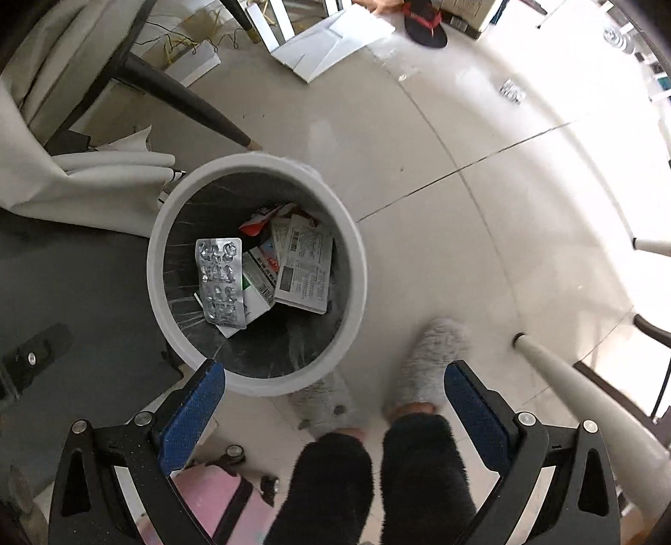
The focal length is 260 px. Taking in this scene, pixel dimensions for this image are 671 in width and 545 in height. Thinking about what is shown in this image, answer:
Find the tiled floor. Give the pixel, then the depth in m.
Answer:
(485, 210), 0.443 m

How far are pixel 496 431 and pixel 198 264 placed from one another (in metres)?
0.307

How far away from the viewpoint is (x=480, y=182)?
0.436m

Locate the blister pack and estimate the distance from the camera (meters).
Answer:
[220,282], 0.275 meters

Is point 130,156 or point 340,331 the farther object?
point 130,156

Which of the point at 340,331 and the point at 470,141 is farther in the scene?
the point at 470,141

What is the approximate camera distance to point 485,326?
1.553ft

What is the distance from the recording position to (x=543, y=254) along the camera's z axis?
442mm

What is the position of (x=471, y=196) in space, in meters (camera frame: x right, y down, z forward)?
(0.257, -0.147, 0.442)

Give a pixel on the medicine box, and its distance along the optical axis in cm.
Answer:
[306, 265], 34.0 cm

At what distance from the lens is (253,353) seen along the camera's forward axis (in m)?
0.292

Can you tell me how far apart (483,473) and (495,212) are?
73.0cm

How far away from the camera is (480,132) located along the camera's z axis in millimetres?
419

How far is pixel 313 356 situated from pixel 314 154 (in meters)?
0.360

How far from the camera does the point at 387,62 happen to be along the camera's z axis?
40.9 cm

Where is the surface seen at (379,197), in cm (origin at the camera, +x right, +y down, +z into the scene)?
(7.9, -13.4, 45.8)

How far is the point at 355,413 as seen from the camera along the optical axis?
468mm

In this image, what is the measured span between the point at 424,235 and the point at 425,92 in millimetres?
295

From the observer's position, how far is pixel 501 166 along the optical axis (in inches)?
16.75
